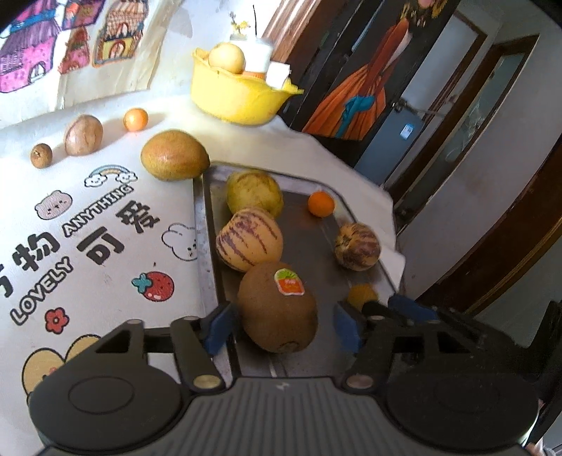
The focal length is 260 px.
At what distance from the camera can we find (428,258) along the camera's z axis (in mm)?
1198

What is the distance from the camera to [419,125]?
1581 millimetres

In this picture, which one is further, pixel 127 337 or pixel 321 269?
pixel 321 269

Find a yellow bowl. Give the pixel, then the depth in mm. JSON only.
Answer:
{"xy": [234, 97], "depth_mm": 360}

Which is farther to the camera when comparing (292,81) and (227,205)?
(292,81)

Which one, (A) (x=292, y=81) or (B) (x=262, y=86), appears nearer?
(B) (x=262, y=86)

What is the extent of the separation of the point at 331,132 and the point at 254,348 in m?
1.013

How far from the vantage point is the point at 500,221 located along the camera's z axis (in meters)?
0.682

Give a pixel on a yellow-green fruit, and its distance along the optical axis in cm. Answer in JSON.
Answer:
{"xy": [253, 192], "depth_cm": 22.6}

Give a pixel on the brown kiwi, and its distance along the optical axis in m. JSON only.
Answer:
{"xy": [277, 308], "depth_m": 0.131}

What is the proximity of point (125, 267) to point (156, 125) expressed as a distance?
250 millimetres

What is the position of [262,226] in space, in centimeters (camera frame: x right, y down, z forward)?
(-1.5, -1.3, 19.1)

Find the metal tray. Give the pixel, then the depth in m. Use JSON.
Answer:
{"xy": [206, 225], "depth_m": 0.216}

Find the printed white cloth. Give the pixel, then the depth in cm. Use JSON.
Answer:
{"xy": [105, 245], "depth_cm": 16.7}

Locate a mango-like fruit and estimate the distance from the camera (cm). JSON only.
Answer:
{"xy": [173, 155], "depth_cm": 21.9}

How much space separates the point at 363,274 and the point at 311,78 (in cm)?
65.0

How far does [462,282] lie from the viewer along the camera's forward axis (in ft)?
2.489

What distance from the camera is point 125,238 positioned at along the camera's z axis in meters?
0.181

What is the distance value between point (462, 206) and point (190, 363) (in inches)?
55.79

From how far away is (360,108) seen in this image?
983mm

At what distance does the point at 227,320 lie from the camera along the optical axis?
0.381 ft

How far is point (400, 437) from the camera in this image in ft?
0.126

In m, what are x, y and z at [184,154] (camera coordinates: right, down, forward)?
(-0.093, -0.084, 0.223)
